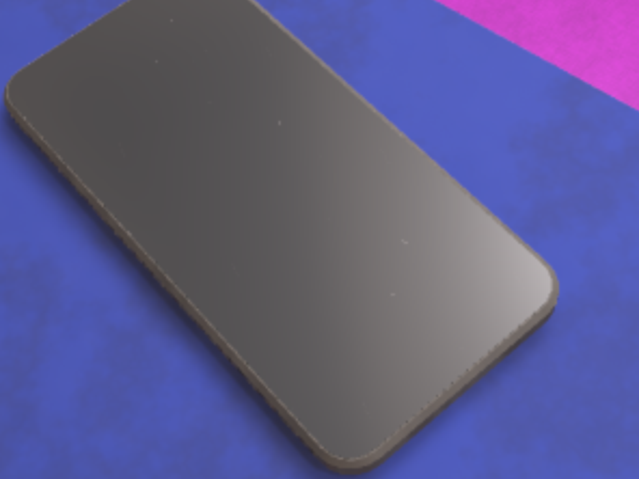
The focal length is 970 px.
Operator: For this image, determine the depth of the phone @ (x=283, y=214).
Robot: approximately 25.5cm
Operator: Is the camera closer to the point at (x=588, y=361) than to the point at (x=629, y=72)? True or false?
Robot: true
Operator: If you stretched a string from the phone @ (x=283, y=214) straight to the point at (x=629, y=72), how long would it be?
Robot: approximately 121.4cm
